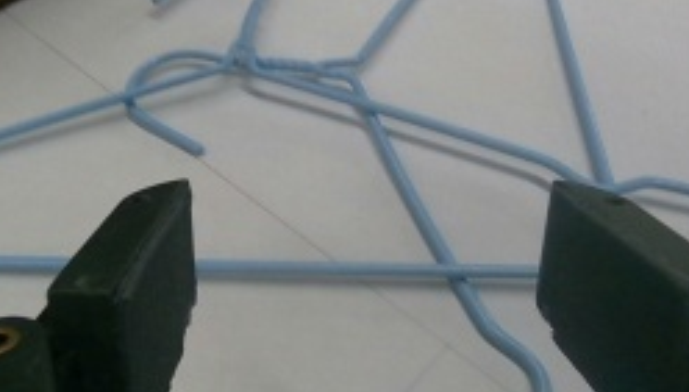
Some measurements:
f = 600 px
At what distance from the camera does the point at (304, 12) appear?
It's 0.307 metres away.
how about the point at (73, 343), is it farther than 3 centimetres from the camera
yep
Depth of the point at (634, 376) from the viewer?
Depth: 0.082 metres.
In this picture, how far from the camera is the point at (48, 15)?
Roughly 0.306 metres.
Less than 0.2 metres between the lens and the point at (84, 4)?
nope
